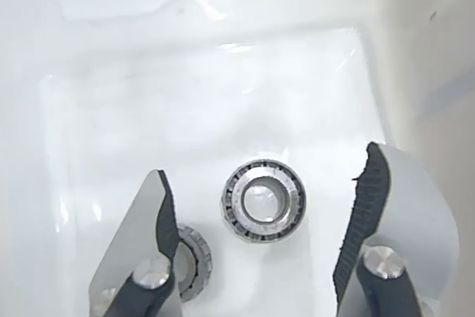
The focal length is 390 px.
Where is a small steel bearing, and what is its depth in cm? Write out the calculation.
Position in the image: (264, 202)
Endpoints: (227, 221), (300, 182)
Span in the image = √((300 - 227)² + (221 - 182)²) = 83 px
Physical span ≈ 3.7 cm
Distance from the camera = focal length · physical span / span in the image = 390 · 3.7 / 83 = 17.4 cm
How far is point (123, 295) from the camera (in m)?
0.083
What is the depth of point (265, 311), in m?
0.187
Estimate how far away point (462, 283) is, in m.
0.162
